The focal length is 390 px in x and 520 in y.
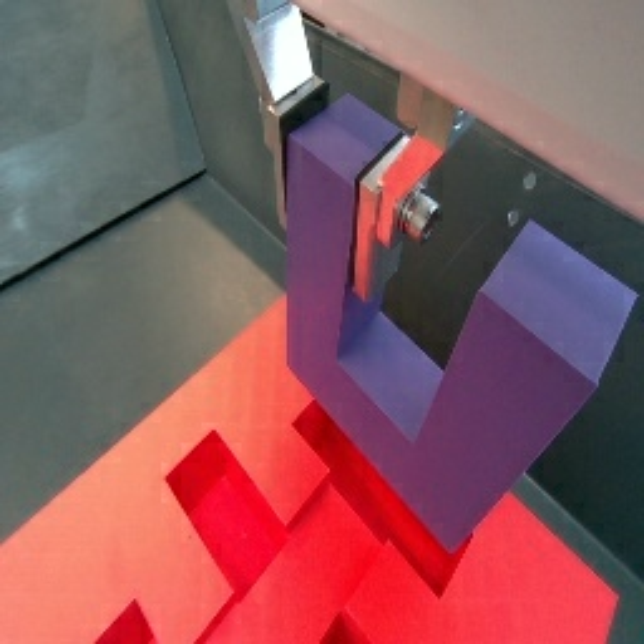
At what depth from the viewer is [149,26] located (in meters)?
0.438

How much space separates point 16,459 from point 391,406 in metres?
0.268

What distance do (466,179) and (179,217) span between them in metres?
0.290

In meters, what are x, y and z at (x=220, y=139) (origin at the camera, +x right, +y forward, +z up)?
(-0.104, 0.428, 0.149)

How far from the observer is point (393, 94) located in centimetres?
27.5

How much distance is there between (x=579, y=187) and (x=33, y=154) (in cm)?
45.1

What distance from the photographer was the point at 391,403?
160 millimetres

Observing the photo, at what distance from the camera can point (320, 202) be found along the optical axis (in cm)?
12.9

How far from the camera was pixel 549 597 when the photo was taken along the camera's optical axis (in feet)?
0.623

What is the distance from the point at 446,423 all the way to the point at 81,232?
1.269ft

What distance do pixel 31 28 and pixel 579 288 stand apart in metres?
0.490

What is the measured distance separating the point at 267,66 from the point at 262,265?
0.266 m

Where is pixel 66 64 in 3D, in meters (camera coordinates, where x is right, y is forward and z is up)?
(-0.251, 0.393, 0.196)

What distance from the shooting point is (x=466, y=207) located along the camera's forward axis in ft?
0.889

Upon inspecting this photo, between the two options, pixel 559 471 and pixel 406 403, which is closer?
pixel 406 403

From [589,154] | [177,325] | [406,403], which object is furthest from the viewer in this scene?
[177,325]

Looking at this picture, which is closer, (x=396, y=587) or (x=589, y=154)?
(x=589, y=154)

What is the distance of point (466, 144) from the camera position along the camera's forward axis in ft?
0.846

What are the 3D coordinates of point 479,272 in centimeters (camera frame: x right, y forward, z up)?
(11.6, 27.6, 2.6)

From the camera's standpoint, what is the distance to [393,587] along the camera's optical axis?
0.190 m

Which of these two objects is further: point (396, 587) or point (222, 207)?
point (222, 207)

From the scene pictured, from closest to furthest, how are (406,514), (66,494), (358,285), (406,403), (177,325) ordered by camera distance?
(358,285) → (406,403) → (66,494) → (406,514) → (177,325)

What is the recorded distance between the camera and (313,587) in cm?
19.7
